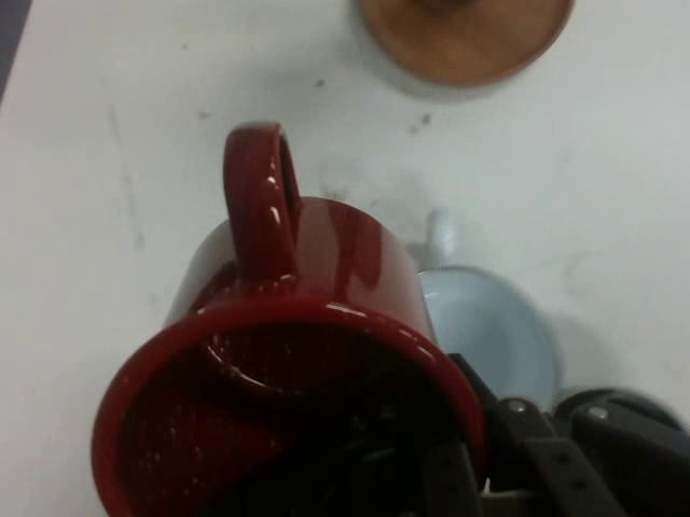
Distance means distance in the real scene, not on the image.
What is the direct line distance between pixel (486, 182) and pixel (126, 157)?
26.1 centimeters

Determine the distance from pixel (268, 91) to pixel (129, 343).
20.8 centimeters

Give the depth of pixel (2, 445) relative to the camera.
46.9 centimeters

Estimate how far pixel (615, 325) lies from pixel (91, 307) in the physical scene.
36.2 centimeters

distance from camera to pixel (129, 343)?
46.6 centimeters

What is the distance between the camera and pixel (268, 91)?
47.9 centimeters

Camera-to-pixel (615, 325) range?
43.4 centimeters

